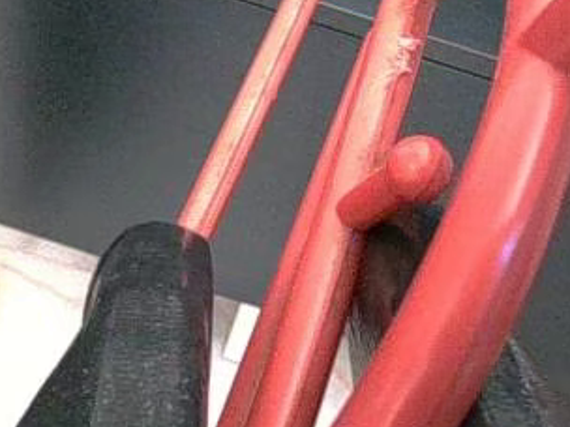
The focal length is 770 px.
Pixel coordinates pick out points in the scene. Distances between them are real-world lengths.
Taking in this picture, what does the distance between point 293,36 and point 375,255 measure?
0.068 m

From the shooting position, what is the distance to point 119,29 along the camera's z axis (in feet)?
1.839

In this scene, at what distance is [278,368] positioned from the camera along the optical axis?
0.271 feet

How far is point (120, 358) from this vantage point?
2.51 inches

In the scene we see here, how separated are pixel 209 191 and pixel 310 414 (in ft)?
0.166

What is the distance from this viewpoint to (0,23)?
0.574 m

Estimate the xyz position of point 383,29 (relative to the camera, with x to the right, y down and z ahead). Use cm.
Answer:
(1.3, -2.5, 10.4)

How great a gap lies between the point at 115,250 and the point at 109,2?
19.69 inches

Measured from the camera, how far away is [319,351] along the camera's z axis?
0.083 meters

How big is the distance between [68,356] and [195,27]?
1.653 ft

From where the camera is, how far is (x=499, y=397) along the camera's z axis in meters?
0.062

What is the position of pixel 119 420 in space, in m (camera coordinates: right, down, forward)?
(-0.013, 0.016, 0.058)

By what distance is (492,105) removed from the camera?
6.0cm

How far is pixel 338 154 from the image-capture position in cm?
9.7

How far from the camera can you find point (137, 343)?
6.6cm

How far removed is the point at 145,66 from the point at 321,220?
20.12 inches

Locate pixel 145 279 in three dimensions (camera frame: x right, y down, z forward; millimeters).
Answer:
(-14, 7, 77)
